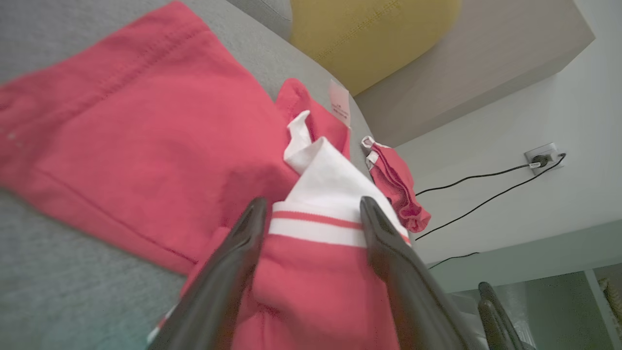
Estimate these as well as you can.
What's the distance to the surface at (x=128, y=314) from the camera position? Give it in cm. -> 8.4 cm from the camera.
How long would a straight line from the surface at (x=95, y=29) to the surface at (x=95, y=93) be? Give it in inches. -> Approximately 2.1 in.
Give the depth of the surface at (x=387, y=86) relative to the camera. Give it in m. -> I'd say 0.747 m.
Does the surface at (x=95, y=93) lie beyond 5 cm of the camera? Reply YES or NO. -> YES
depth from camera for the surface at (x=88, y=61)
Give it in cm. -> That's 10.2 cm.
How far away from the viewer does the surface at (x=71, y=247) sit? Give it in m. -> About 0.078 m from the camera.
